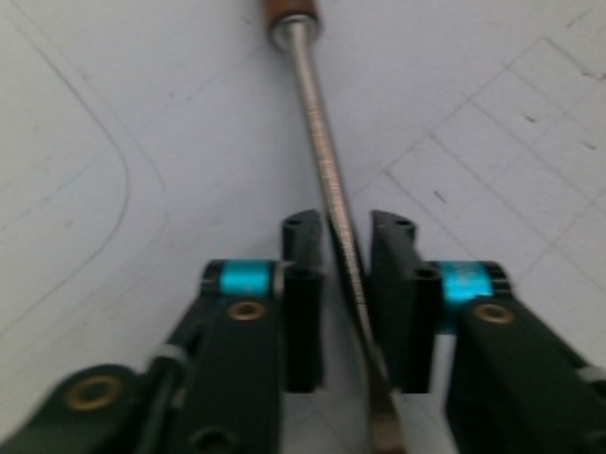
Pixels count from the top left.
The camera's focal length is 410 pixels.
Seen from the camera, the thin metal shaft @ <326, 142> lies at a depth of 4.6 inches.
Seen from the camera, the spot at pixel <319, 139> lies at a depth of 4.6 inches.
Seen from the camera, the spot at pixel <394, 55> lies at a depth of 5.4 inches.
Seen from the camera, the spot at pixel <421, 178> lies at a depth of 4.8 inches.
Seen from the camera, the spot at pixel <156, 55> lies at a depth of 5.3 inches.
